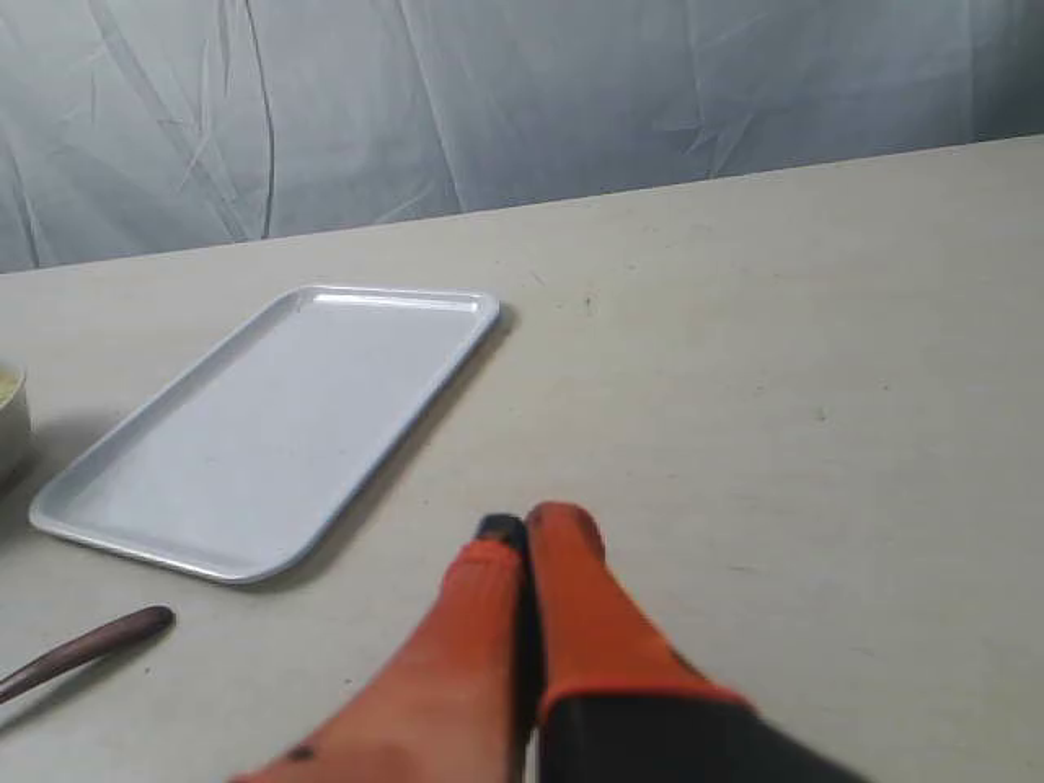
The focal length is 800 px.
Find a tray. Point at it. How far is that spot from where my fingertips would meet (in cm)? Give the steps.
Where the fingertips would meet: pixel (530, 583), depth ≈ 12.0 cm
Tray: pixel (276, 428), depth ≈ 48.0 cm
Ahead = object depth - fingertip depth = 48.0 - 12.0 = 36.0 cm
Right of the fingertips ≈ -14.6 cm
Down from the fingertips ≈ 0.8 cm
Distance = √(ahead² + right² + down²) = √(36.0² + (-14.6)² + 0.8²) = 38.9 cm
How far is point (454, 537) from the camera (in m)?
0.377
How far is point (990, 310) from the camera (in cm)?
43.5
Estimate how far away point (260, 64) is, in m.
0.777
